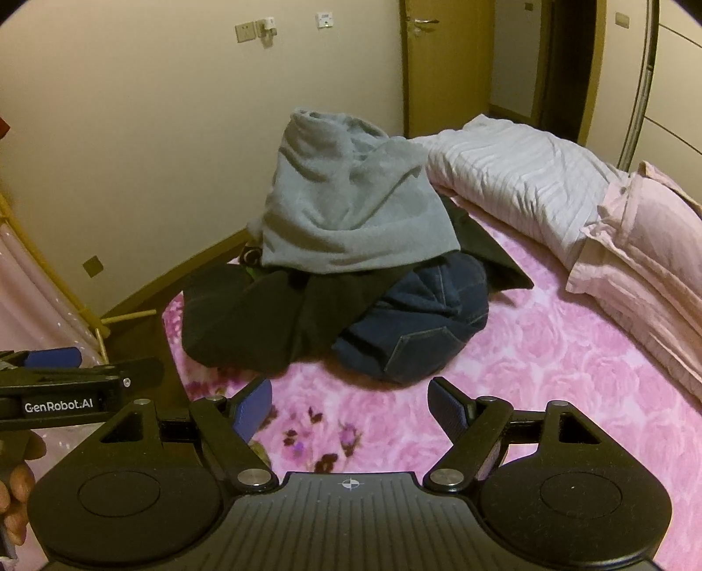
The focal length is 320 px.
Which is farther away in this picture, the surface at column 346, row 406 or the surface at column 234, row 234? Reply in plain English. The surface at column 234, row 234 sits farther back.
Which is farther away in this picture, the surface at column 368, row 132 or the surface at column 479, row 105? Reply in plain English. The surface at column 479, row 105 sits farther back.
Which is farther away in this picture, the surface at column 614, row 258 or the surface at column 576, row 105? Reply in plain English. The surface at column 576, row 105 sits farther back.
